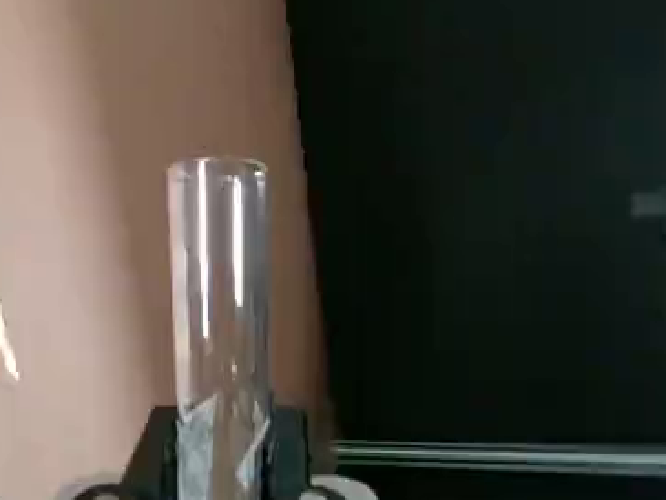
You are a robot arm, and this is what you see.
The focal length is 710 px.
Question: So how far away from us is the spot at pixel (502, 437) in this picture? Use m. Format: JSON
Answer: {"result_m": 1.480}

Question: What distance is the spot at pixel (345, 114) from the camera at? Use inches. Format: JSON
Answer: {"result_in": 52.6}

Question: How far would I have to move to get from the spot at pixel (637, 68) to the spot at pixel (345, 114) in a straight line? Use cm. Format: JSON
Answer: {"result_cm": 50.3}

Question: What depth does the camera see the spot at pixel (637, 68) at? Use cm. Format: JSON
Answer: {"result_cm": 122.4}

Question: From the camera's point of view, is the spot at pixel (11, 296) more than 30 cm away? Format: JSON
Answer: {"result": true}

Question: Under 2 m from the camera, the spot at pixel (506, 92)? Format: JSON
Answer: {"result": true}

